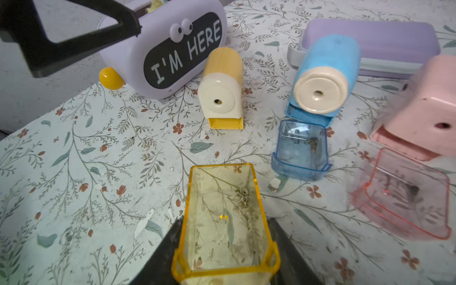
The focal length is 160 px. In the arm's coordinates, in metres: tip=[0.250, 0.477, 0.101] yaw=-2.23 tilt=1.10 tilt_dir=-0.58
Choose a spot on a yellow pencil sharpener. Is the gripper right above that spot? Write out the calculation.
Yellow pencil sharpener: at (220, 83)
Going straight down, the gripper lands at: (239, 243)
Gap right in the picture: about -0.006 m
Gap up in the picture: about 0.118 m
Picture right, in the arm's axes = (cos(yaw), sin(yaw)) = (cos(-2.23), sin(-2.23)) = (-0.612, -0.790)
Picture up, in the arm's axes = (-sin(yaw), cos(yaw)) = (0.790, -0.612)
Move = gap right * picture right + gap up * picture up = -0.006 * (-0.612, -0.790) + 0.118 * (0.790, -0.612) = (0.097, -0.067) m
New position = tip + move = (0.250, 0.477) + (0.097, -0.067) = (0.347, 0.410) m
Distance to move = sqrt(0.097^2 + (-0.067)^2) = 0.118 m
Lined up (within 0.02 m)? 0.118 >= 0.02, so no
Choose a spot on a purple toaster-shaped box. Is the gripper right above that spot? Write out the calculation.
Purple toaster-shaped box: at (398, 45)
Going straight down, the gripper lands at: (239, 243)
Gap right in the picture: about 0.226 m
Gap up in the picture: about 0.208 m
Picture right, in the arm's axes = (cos(yaw), sin(yaw)) = (cos(-2.23), sin(-2.23)) = (-0.612, -0.790)
Picture up, in the arm's axes = (-sin(yaw), cos(yaw)) = (0.790, -0.612)
Move = gap right * picture right + gap up * picture up = 0.226 * (-0.612, -0.790) + 0.208 * (0.790, -0.612) = (0.026, -0.306) m
New position = tip + move = (0.250, 0.477) + (0.026, -0.306) = (0.276, 0.171) m
Distance to move = sqrt(0.026^2 + (-0.306)^2) = 0.307 m
Lined up (within 0.02 m)? 0.307 >= 0.02, so no
